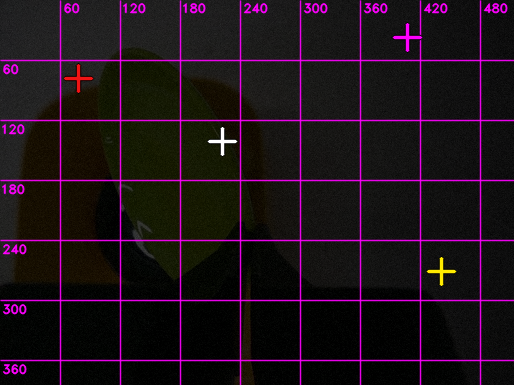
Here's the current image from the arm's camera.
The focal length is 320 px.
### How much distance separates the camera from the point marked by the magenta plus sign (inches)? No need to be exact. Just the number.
13

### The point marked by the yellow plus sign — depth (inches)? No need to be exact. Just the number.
12

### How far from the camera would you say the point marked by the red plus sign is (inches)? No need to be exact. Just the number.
15

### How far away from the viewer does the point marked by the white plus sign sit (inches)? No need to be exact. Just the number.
6

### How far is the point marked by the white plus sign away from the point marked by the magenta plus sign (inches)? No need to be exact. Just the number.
11

